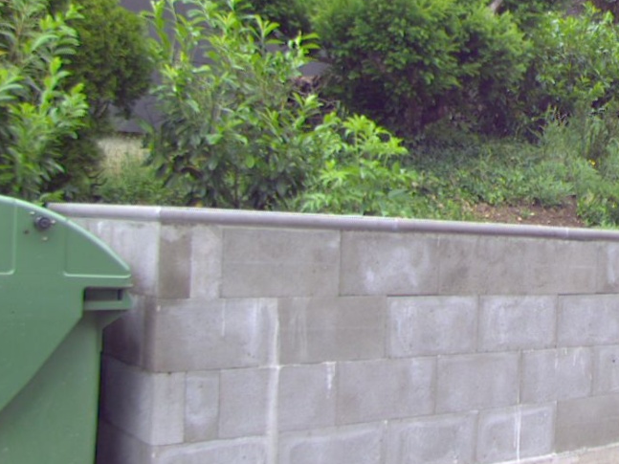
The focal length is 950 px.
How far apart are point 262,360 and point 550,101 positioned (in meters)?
4.93

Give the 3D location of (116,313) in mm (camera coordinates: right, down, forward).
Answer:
(-629, 266, 3378)

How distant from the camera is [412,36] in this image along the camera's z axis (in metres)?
6.14

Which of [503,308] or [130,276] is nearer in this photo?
[130,276]

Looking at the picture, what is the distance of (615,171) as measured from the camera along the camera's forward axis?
7748mm

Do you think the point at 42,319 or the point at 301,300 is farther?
the point at 301,300

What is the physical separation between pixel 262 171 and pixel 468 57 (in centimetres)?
214

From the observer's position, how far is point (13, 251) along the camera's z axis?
314 centimetres

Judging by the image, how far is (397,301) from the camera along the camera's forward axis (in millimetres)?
3962

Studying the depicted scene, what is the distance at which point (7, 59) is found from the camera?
4767 millimetres

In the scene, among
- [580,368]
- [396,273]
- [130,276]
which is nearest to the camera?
[130,276]

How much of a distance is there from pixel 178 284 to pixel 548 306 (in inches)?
72.3

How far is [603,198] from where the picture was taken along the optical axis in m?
6.92

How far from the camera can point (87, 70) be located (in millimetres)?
5255

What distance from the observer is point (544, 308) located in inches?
172

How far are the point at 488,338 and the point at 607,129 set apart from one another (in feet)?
14.6

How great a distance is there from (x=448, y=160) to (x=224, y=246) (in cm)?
355

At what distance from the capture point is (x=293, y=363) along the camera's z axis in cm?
373

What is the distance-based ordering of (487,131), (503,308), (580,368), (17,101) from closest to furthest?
(503,308) < (580,368) < (17,101) < (487,131)

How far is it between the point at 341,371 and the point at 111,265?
104 centimetres

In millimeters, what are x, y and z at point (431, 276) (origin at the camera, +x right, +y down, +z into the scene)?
(527, 186, 4038)

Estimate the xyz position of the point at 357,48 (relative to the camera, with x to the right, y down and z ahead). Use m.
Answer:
(0.35, -1.22, 6.63)

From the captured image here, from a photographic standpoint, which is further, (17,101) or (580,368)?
(17,101)
